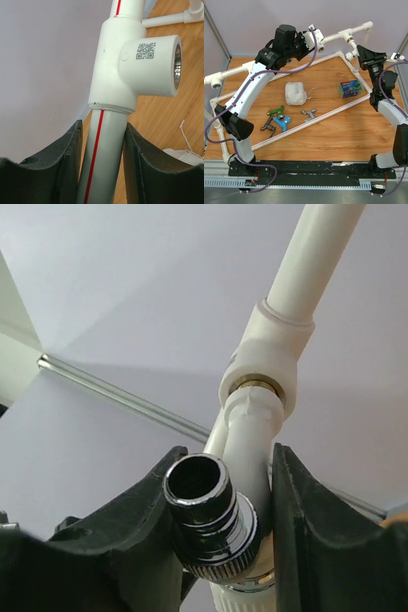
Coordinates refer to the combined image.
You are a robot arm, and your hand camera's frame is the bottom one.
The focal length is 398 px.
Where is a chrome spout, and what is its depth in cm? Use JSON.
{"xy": [212, 515], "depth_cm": 10.4}
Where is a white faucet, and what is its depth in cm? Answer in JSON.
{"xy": [250, 432], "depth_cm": 15.0}
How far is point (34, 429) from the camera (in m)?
0.924
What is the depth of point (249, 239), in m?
0.488
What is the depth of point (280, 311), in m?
0.191
